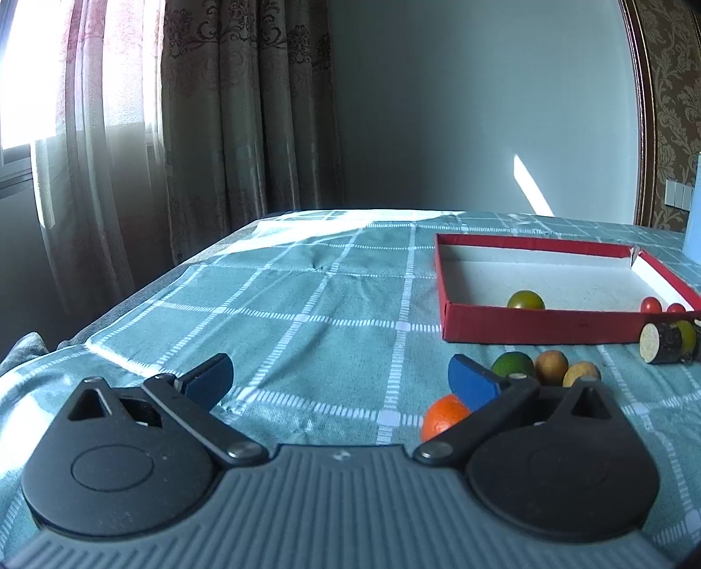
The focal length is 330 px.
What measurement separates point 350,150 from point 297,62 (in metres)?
0.442

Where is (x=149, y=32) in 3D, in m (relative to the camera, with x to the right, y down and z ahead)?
(-0.486, -0.622, 0.540)

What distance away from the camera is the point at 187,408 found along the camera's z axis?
7.5cm

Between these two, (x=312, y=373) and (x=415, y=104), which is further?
(x=415, y=104)

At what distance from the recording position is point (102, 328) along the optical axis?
0.929 ft

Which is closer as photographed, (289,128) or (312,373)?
(312,373)

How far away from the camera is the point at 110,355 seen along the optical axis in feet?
0.769

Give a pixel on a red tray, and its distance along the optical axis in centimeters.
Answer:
(534, 325), 21.8 centimeters

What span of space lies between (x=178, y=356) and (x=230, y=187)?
28.95 inches

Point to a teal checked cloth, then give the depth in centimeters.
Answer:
[316, 315], 29.7 centimeters

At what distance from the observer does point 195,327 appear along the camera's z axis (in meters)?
0.282

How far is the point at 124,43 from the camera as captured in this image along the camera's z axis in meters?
0.523

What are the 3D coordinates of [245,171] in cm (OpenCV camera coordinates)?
(-27.0, -29.9, 86.2)

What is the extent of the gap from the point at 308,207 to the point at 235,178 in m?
0.443

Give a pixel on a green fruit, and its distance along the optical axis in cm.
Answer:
(512,363), 17.2 cm

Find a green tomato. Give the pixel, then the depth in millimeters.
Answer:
(525,301), 233 millimeters

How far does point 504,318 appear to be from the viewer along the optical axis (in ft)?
0.727

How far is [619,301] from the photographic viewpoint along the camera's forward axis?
0.879ft

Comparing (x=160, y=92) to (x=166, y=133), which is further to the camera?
(x=166, y=133)

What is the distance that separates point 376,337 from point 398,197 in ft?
3.704

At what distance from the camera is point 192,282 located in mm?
387
